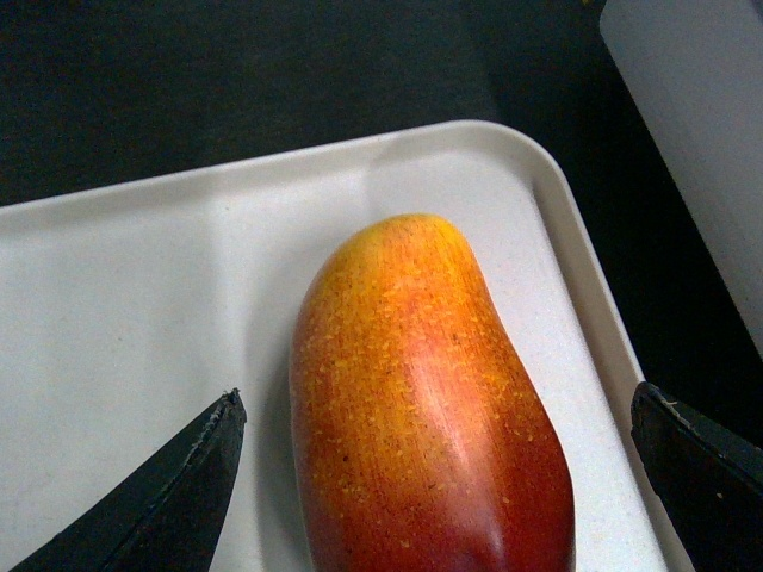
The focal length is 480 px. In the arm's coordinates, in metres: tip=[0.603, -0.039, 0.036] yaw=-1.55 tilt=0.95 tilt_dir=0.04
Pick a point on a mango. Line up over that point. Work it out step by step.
Mango: at (429, 393)
Where the gripper would land: (435, 404)
Gap right in the image ≈ -0.001 m
Gap up in the image ≈ 0.001 m
Image right, in the arm's axes = (cos(yaw), sin(yaw)) = (cos(-1.55), sin(-1.55)) = (0.021, -1.000)
Image up, in the arm's axes = (-sin(yaw), cos(yaw)) = (1.000, 0.021)
Move = gap right × image right + gap up × image up = -0.001 × (0.021, -1.000) + 0.001 × (1.000, 0.021) = (0.001, 0.001) m
New position = tip + move = (0.603, -0.039) + (0.001, 0.001) = (0.604, -0.038) m
Length of the move = √(0.001² + 0.001²) = 0.001 m
Lined up before moving (within 0.02 m)? 0.001 < 0.02, so yes
